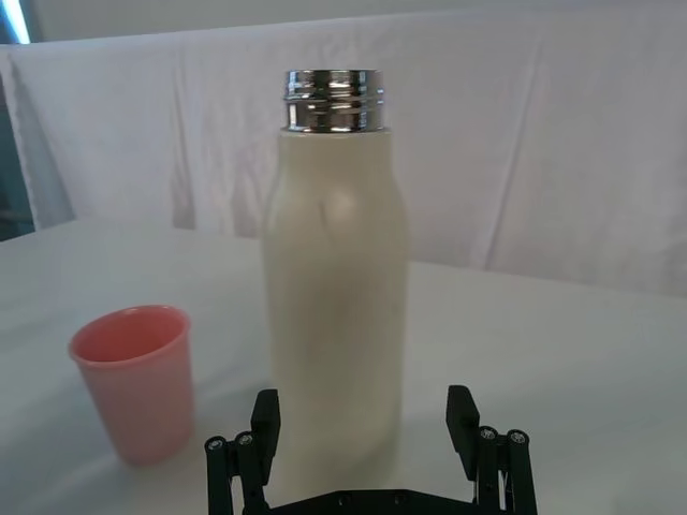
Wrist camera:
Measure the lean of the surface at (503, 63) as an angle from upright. 1 deg.
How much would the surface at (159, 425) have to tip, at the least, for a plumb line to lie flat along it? 5 deg.
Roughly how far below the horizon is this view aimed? 21 deg.
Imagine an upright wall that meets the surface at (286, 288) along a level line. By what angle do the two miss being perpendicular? 90 deg.
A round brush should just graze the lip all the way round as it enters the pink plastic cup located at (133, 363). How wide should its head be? 6.2 cm.
